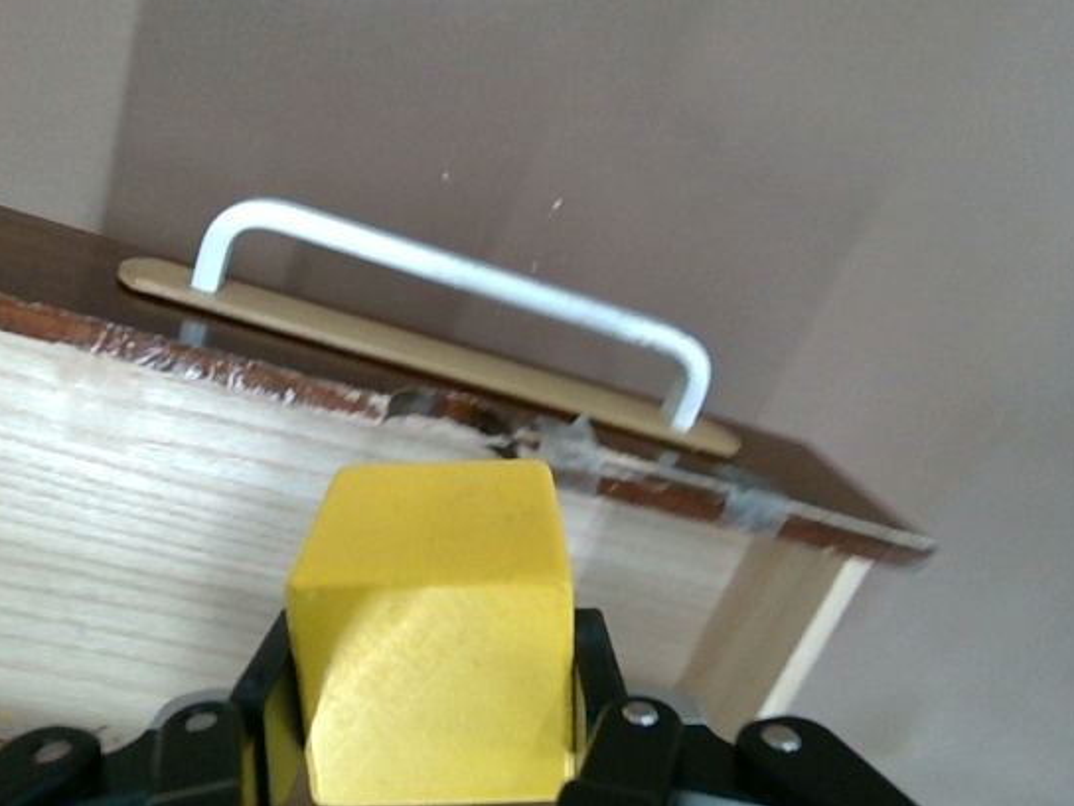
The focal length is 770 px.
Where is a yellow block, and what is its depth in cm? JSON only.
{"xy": [431, 585], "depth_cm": 12.2}
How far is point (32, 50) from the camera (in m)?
0.318
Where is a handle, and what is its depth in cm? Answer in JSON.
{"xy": [281, 216], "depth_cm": 21.8}
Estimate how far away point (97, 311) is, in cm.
19.1
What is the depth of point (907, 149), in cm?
37.8
